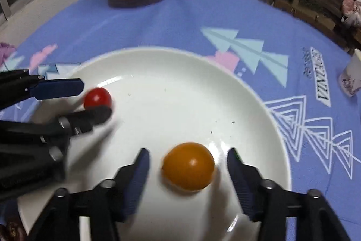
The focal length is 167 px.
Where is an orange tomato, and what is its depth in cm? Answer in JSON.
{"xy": [188, 166], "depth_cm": 10.7}
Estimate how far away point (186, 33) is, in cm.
25.8
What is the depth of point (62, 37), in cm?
25.2
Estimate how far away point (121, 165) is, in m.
0.138
